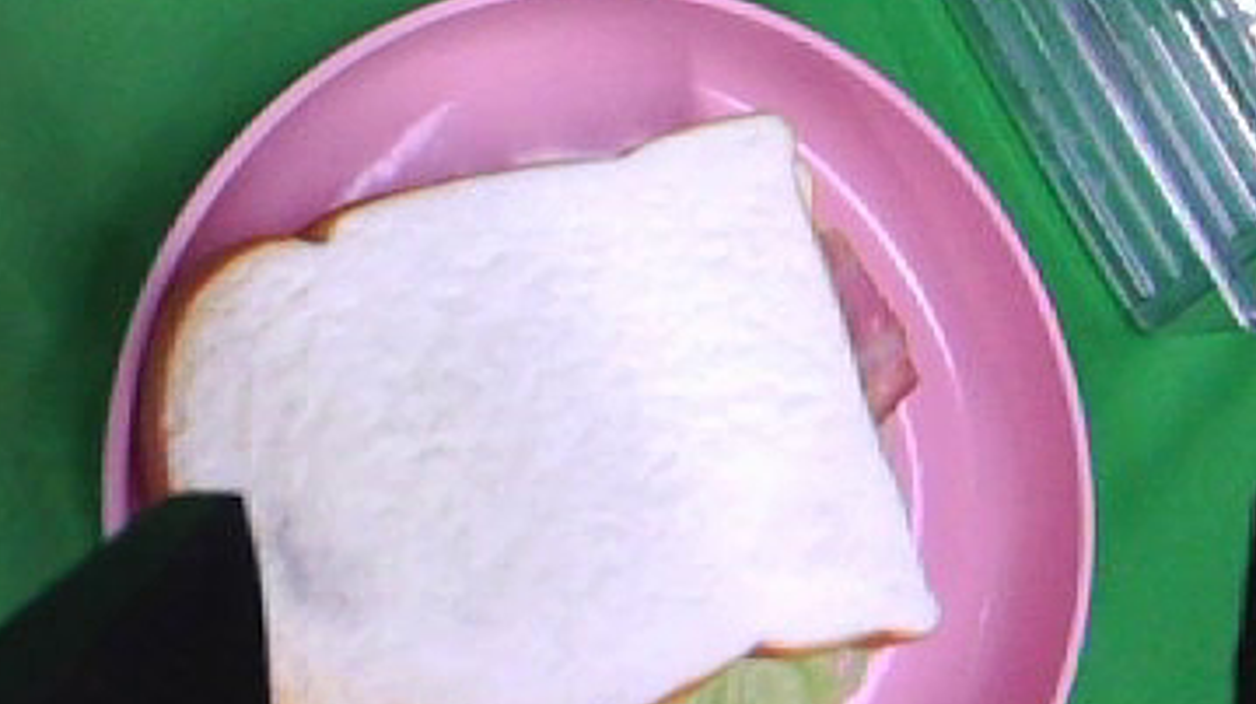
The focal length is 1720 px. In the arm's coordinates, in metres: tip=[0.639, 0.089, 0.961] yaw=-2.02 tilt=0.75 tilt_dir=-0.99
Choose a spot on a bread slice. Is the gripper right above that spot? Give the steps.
Bread slice: at (540, 436)
Going straight down, the gripper lands at: (168, 605)
Error right in the picture ≈ 0.051 m
Error up in the picture ≈ 0.030 m
Picture right, in the arm's axes = (cos(yaw), sin(yaw)) = (cos(-2.02), sin(-2.02)) = (-0.434, -0.901)
Picture up, in the arm's axes = (-sin(yaw), cos(yaw)) = (0.901, -0.434)
Move = error right × picture right + error up × picture up = 0.051 × (-0.434, -0.901) + 0.030 × (0.901, -0.434) = (0.005, -0.059) m
New position = tip + move = (0.639, 0.089) + (0.005, -0.059) = (0.644, 0.030) m
Distance to move = √(0.005² + (-0.059)²) = 0.059 m
Lined up (within 0.02 m)? 0.059 ≥ 0.02, so no
